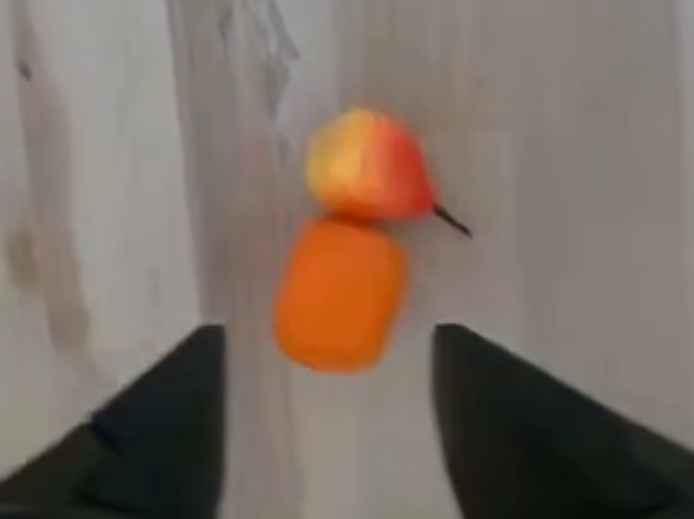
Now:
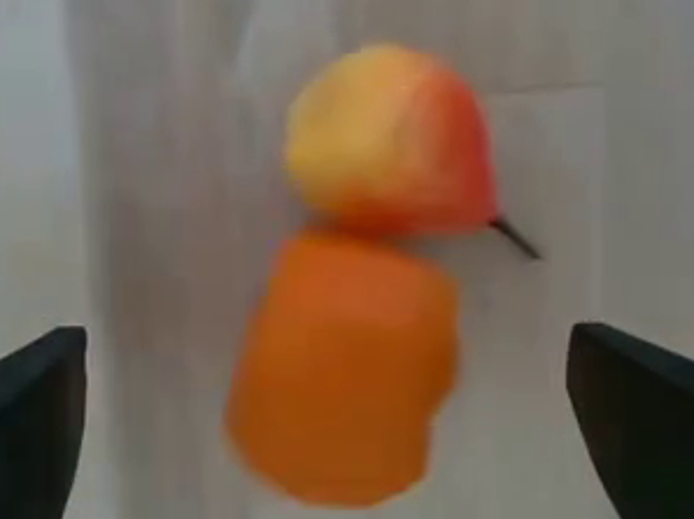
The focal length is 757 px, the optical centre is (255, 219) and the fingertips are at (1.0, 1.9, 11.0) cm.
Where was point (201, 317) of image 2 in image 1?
[259, 270]
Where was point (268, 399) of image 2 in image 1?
[295, 316]
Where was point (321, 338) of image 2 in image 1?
[323, 279]
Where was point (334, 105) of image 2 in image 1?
[331, 147]
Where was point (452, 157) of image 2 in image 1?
[400, 179]
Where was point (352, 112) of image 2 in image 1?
[340, 152]
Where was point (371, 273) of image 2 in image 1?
[354, 244]
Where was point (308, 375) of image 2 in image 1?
[317, 300]
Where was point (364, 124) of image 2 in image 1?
[347, 159]
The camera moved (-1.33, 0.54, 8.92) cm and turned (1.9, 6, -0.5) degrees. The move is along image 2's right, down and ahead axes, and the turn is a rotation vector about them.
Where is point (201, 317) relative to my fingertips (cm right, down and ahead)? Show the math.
Same point in image 1: (259, 270)
Lens distortion: small
Corrected for the turn = (259, 270) rotated by (-1.9, -6, 0.5) degrees = (179, 295)
Disparity in x = 179 - 201 = -22 px
Pixels from centre = 179 - 255 = -76 px
Depth = (focal length * move right - pixels from centre * move ahead) / disparity = (757 * (-1.33) - (-76) * 8.92) / (-22) = (-1006.81 - (-677.92)) / (-22) = -328.89 / (-22) = 14.9 cm
Right of the camera = (x - centre x) * depth / focal length = (201 - 255) * 14.9 / 757 = -1.1 cm
Down from the camera = (y - centre y) * depth / focal length = (317 - 219) * 14.9 / 757 = 1.9 cm
Offset = (right, down, depth) - fingertips = (-1.1, 1.9, 14.9) - (1.0, 1.9, 11.0) = (-2.1, 0.0, 3.9) cm
Between the fingers? no
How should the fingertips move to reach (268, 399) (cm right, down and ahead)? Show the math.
Same point in image 1: (295, 316)
Lens distortion: small
Corrected for the turn = (295, 316) rotated by (-1.9, -6, 0.5) degrees = (215, 342)
Disparity in y = 342 - 399 = -57 px
Pixels from centre = 342 - 219 = 123 px
Depth = (focal length * move down - pixels from centre * move ahead) / disparity = (757 * 0.54 - 123 * 8.92) / (-57) = (408.78 - 1097.16) / (-57) = -688.38 / (-57) = 12.1 cm
Right of the camera = (x - centre x) * depth / focal length = (268 - 255) * 12.1 / 757 = 0.2 cm
Down from the camera = (y - centre y) * depth / focal length = (399 - 219) * 12.1 / 757 = 2.9 cm
Offset = (right, down, depth) - fingertips = (0.2, 2.9, 12.1) - (1.0, 1.9, 11.0) = (-0.8, 1.0, 1.1) cm
Between the fingers? maybe
